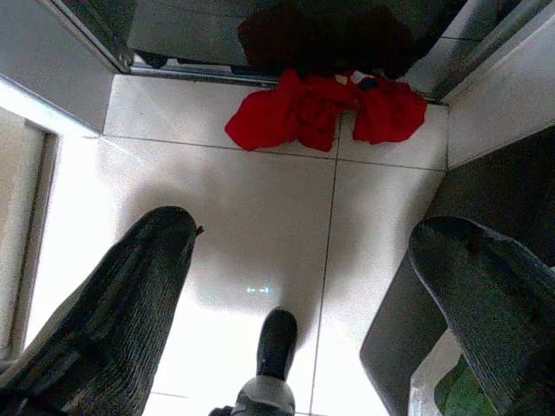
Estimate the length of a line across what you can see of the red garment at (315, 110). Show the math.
True size ~ 35.2 cm
Opposite edges: (240, 109), (424, 113)
Size in pixels = sqrt((424 - 240)**2 + (113 - 109)**2) = 184 px
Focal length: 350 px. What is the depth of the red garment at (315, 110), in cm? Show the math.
Depth = focal length * true size / size in pixels = 350 * 35.2 / 184 = 67.0 cm
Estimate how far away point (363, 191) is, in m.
0.674
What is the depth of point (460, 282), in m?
0.081
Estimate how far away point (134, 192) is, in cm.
69.3
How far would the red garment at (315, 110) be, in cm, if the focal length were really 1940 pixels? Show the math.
Depth = focal length * true size / size in pixels = 1940 * 35.2 / 184 = 371.1 cm
